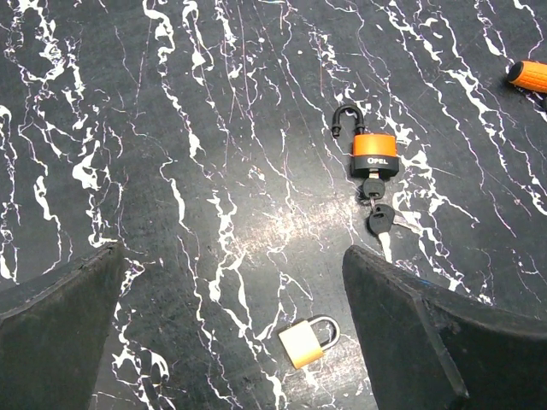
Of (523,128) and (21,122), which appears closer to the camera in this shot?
(21,122)

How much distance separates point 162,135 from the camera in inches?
16.11

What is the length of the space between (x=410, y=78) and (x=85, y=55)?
0.39 m

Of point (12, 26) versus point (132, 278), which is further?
point (12, 26)

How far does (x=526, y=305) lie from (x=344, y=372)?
194 mm

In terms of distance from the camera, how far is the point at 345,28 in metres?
0.46

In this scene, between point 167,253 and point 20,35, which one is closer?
point 167,253

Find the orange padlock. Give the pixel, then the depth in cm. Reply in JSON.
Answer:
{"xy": [375, 156], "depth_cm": 39.2}

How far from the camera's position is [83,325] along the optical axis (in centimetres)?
10.6

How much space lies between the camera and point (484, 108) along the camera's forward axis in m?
0.44

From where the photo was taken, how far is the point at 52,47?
429 millimetres

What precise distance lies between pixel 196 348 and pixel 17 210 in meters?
0.25

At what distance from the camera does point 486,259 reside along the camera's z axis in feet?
1.30

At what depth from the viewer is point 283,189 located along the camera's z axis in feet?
1.32

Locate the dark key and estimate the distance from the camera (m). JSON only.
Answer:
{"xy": [371, 189], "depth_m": 0.393}

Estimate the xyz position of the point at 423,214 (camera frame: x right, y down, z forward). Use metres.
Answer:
(0.157, 0.011, 0.405)

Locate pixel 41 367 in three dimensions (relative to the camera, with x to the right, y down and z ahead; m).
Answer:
(-0.056, 0.039, 0.083)

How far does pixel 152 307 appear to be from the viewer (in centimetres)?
36.4

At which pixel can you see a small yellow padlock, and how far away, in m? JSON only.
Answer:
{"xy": [307, 341], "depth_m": 0.354}

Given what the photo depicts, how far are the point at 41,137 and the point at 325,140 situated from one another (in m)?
0.32
